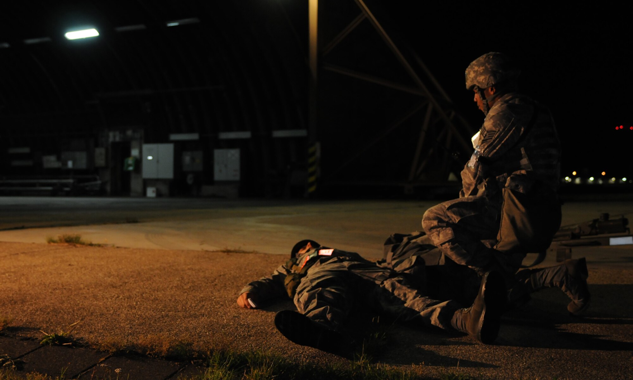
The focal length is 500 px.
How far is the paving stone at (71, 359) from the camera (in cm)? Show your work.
Edge pixels: (23, 357), (94, 364)
True size: about 31.4 cm
Apparent size = sqrt((94 - 23)^2 + (364 - 357)^2) = 71 px
Depth = focal length * true size / apparent size = 500 * 31.4 / 71 = 221.1 cm
